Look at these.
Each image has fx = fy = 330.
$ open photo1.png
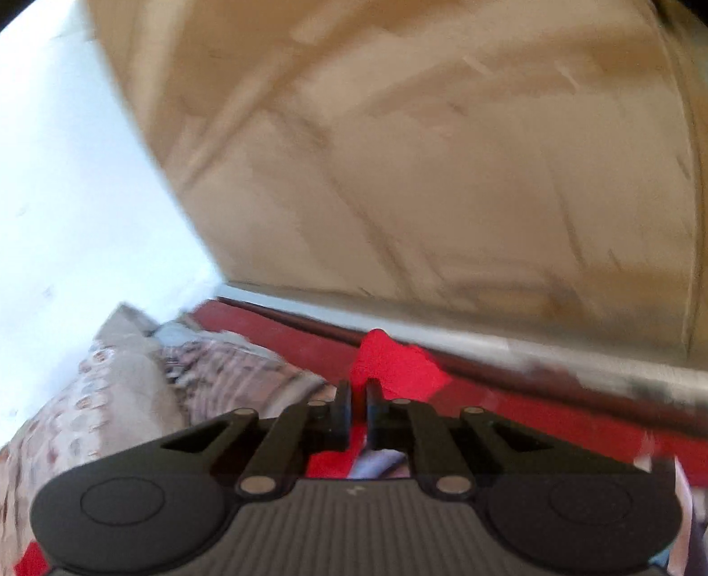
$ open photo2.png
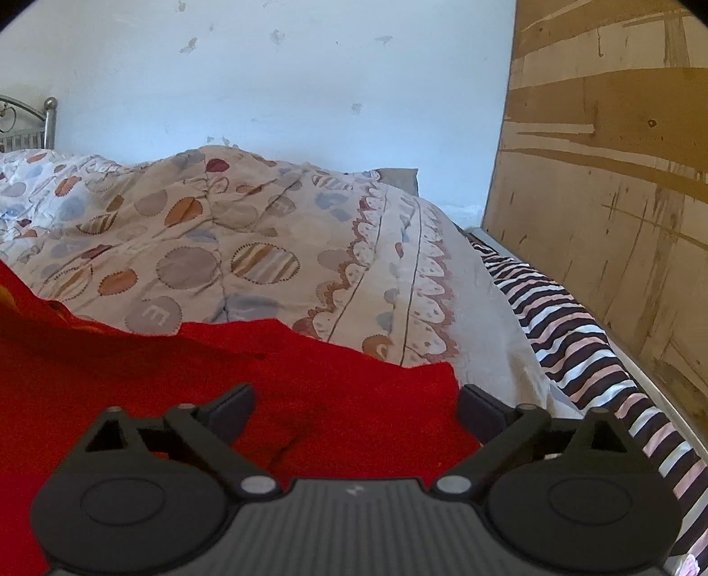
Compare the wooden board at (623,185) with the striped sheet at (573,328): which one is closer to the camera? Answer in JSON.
{"result": "striped sheet"}

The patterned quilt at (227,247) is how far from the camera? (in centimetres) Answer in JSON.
{"result_cm": 37.7}

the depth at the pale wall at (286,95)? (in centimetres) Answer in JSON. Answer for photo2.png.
{"result_cm": 117.9}

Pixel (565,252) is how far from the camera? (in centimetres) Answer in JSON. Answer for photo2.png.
{"result_cm": 76.6}

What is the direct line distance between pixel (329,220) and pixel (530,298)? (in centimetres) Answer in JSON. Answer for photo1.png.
{"result_cm": 31.9}

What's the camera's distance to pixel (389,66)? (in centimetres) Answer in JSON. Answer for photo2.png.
{"result_cm": 112.8}

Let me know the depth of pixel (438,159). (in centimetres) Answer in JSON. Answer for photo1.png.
{"result_cm": 30.4}

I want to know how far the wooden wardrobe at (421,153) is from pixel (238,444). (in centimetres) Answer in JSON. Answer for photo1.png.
{"result_cm": 31.4}

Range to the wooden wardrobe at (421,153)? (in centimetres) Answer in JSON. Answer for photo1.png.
{"result_cm": 31.4}

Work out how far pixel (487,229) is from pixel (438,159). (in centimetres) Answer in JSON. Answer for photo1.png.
{"result_cm": 8.5}

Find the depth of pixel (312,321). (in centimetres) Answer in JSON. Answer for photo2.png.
{"result_cm": 29.9}

